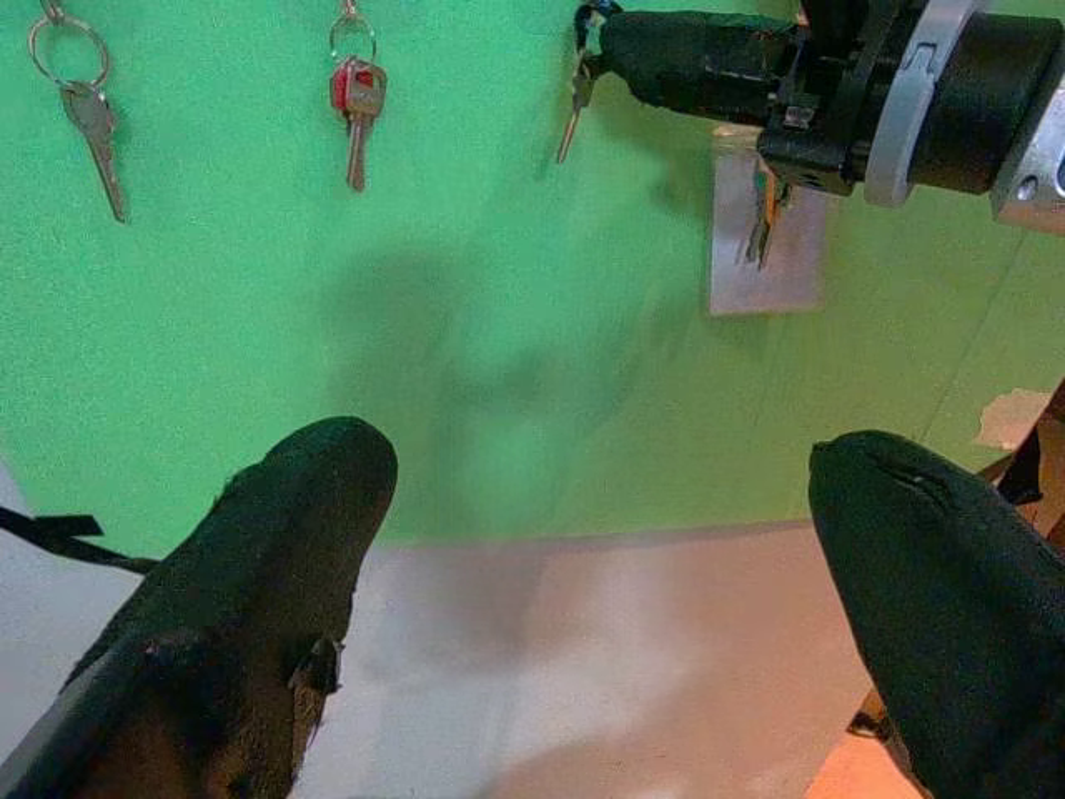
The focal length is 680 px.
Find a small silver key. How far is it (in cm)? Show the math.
Pixel: (368, 82)
Edges: (352, 186), (369, 64)
Size in the image = √((369 − 352)² + (186 − 64)²) = 123 px
Real size ≈ 4.5 cm
Distance = focal length × real size ÷ size in the image = 680 × 4.5 ÷ 123 = 24.9 cm
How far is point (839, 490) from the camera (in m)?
0.093
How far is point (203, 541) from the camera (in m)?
0.070
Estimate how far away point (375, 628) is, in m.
0.457
